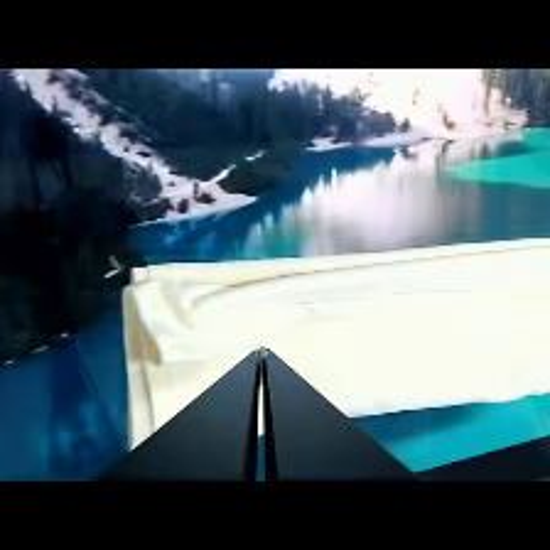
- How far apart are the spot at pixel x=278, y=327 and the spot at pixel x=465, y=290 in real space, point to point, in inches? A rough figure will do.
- Approx. 6 in.
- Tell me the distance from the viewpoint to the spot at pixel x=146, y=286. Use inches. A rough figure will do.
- Approx. 14 in.
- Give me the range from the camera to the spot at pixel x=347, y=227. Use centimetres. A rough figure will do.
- Approx. 39 cm.
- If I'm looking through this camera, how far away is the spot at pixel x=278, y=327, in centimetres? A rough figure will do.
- Approx. 38 cm.
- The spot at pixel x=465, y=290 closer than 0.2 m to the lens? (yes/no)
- No.
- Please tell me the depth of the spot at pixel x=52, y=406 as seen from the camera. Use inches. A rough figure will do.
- Approx. 14 in.
